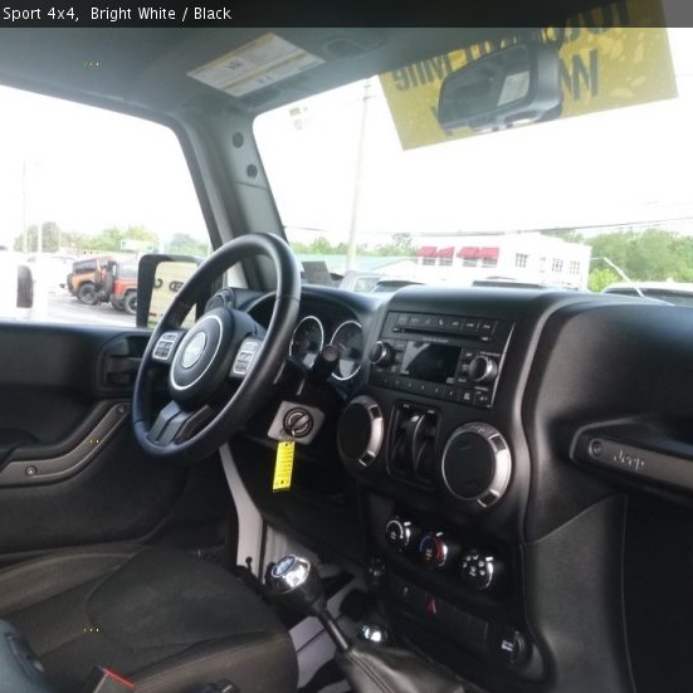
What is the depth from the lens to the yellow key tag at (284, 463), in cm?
168.7
